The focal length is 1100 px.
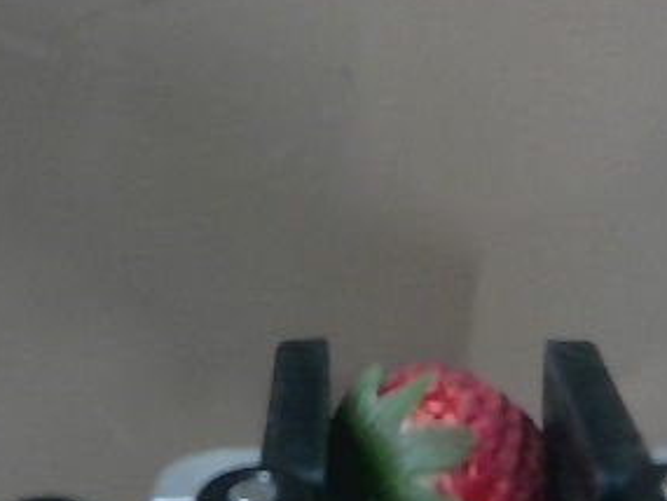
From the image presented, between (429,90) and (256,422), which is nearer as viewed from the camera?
(429,90)

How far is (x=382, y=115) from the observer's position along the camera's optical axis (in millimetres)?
153

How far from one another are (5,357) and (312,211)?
0.179 ft

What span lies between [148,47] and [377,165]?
0.036 m

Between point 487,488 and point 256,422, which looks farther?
point 256,422

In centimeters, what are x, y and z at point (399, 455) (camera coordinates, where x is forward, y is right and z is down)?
(14.2, 0.8, 2.6)

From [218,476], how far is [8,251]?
0.210 ft

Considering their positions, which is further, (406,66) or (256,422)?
(256,422)

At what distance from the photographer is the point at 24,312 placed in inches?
6.69

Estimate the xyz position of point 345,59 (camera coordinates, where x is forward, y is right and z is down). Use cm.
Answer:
(15.0, 0.2, -2.6)

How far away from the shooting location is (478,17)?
0.146 m

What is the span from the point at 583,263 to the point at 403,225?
0.027 meters

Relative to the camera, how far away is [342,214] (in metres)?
0.159

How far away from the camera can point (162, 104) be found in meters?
0.154

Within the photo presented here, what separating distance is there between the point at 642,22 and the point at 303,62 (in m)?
0.047

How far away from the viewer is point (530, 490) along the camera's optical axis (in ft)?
0.472

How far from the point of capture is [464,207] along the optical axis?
0.517ft

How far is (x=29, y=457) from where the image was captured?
0.593 ft

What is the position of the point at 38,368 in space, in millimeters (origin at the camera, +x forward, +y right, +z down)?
(174, -46, 18)

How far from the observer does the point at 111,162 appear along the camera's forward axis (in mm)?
158
